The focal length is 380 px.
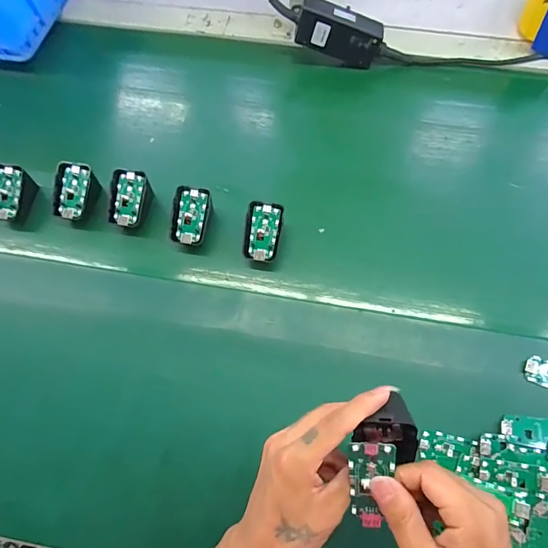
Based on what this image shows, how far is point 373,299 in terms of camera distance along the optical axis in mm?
443

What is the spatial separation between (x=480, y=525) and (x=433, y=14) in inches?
27.82

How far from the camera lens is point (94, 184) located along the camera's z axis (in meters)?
0.53

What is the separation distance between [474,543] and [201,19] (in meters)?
0.76

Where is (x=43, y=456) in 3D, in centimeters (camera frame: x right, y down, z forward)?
(-23.9, 19.3, 40.5)

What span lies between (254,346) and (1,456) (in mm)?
289

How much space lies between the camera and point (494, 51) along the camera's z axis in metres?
0.57

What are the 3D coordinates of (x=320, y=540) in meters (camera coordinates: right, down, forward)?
(0.032, 0.184, 0.245)

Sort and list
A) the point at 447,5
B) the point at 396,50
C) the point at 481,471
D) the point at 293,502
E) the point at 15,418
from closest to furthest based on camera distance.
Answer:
the point at 293,502
the point at 481,471
the point at 15,418
the point at 396,50
the point at 447,5

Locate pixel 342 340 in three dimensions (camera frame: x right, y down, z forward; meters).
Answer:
(0.078, 0.076, 0.418)

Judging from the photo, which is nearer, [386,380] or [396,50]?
[386,380]

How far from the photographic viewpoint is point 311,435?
0.25 m

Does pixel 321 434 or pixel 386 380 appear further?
pixel 386 380

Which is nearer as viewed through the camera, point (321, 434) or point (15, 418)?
point (321, 434)

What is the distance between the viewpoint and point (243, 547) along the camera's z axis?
0.25 metres

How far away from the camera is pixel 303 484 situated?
0.24 m

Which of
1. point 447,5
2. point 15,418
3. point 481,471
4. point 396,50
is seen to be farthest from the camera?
point 447,5

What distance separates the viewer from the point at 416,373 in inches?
15.47

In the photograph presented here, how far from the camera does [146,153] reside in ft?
1.94

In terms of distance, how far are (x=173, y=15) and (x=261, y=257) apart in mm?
458

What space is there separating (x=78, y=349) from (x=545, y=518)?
1.716 feet

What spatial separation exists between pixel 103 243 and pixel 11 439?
24.6cm

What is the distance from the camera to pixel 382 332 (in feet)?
1.37
